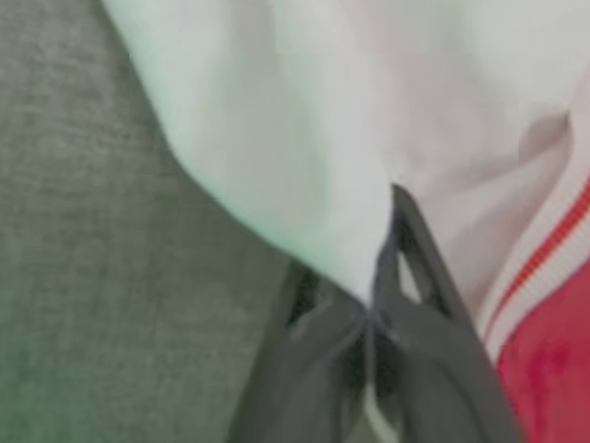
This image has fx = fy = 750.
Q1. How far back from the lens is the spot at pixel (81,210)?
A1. About 11.4 cm.

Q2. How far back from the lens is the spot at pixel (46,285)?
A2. About 11.3 cm.

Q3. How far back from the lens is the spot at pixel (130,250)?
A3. About 11.8 cm.

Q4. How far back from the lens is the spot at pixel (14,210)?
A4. About 10.9 cm.

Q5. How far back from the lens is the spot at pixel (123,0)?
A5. About 10.7 cm.

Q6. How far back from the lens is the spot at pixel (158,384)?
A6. About 12.4 cm.

